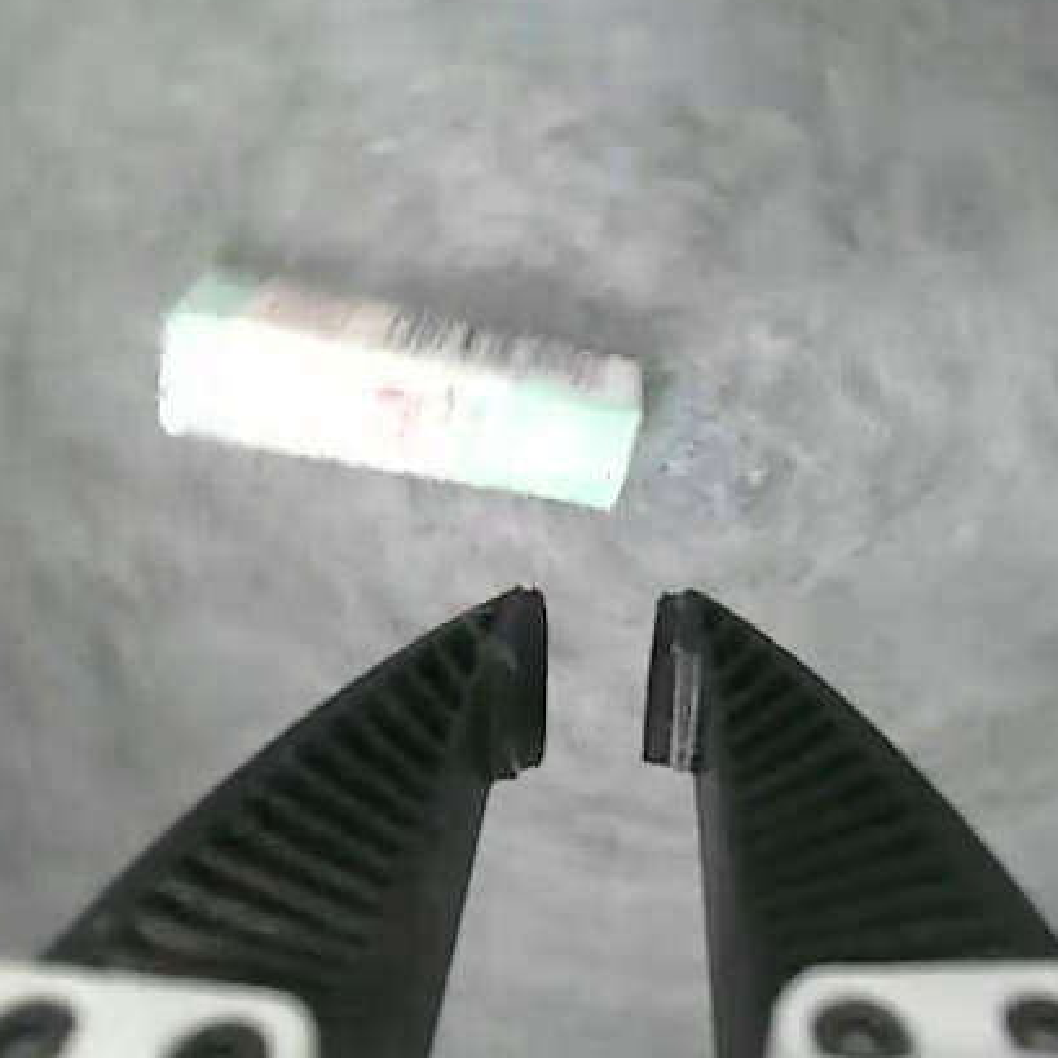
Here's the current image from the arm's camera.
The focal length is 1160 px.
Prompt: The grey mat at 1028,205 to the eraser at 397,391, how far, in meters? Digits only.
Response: 0.083

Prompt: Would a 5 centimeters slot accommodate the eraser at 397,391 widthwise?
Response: Yes.

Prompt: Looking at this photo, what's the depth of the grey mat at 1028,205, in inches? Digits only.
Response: 5.8

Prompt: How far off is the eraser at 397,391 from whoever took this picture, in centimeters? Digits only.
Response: 14.5

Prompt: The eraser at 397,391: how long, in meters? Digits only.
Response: 0.059

